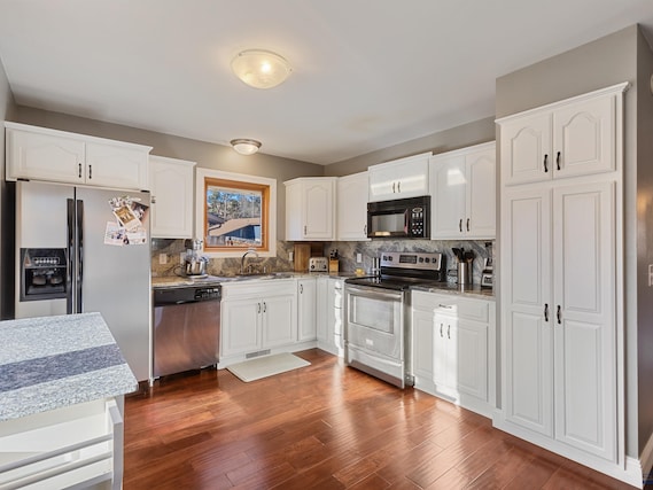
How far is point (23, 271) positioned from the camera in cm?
244

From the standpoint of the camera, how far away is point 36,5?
1751mm

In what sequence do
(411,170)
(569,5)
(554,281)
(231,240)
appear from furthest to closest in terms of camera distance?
(231,240)
(411,170)
(554,281)
(569,5)

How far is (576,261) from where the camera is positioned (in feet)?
7.08

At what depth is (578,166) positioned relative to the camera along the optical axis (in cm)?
215

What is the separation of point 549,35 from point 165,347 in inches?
146

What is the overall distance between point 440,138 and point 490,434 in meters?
2.76

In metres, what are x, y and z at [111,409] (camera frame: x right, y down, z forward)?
(-0.56, 0.42, 0.88)

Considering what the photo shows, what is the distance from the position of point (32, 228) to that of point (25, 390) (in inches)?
87.5

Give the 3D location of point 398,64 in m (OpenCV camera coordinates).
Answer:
(0.49, -1.22, 2.39)

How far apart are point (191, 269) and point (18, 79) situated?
2106mm

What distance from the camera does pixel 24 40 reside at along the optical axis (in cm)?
204

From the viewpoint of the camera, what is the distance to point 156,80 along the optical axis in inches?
100

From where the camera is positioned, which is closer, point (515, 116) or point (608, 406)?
point (608, 406)

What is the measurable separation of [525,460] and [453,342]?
3.01ft

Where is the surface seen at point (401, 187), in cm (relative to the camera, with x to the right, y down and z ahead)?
(78, -61, 374)

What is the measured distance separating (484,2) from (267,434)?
9.40 feet

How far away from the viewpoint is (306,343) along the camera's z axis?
14.0ft

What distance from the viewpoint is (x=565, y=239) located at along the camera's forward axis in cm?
220

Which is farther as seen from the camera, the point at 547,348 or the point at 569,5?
the point at 547,348

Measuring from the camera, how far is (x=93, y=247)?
2738mm

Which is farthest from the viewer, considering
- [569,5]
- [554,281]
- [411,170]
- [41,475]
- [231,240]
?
[231,240]

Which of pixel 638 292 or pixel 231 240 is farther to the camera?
pixel 231 240
